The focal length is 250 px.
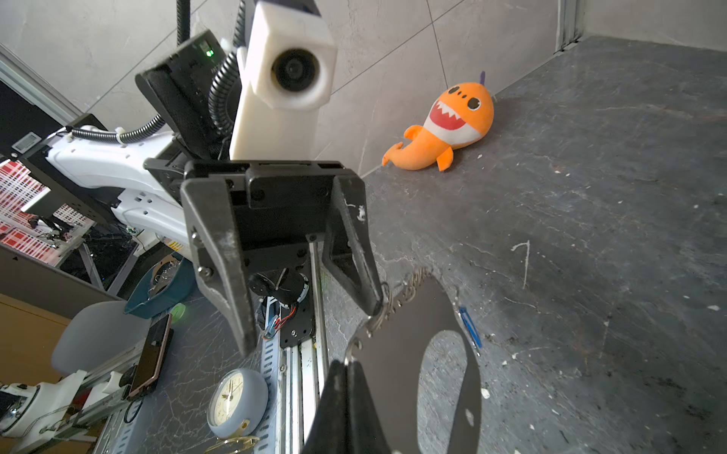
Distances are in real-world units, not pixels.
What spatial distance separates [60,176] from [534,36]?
0.916 m

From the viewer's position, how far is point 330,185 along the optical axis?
0.167 m

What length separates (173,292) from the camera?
0.697m

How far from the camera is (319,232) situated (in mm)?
187

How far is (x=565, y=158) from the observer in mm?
396

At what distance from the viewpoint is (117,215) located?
0.370m

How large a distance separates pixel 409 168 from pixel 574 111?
0.291 metres

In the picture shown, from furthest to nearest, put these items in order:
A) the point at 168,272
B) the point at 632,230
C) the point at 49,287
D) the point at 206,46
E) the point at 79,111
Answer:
the point at 49,287 > the point at 168,272 > the point at 79,111 > the point at 632,230 > the point at 206,46

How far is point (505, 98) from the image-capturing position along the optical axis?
0.554 metres

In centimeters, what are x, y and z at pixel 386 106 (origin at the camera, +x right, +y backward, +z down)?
(9.8, -63.9, -28.5)

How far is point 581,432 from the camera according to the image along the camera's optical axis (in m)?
0.230

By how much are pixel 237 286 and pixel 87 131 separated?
0.366m

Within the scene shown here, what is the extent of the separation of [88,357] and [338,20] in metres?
1.165

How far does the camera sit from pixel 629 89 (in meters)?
0.412

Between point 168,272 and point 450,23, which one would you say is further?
point 168,272

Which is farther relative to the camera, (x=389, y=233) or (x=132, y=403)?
(x=132, y=403)

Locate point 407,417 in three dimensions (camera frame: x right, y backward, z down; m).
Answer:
(0.026, -0.110, 0.077)
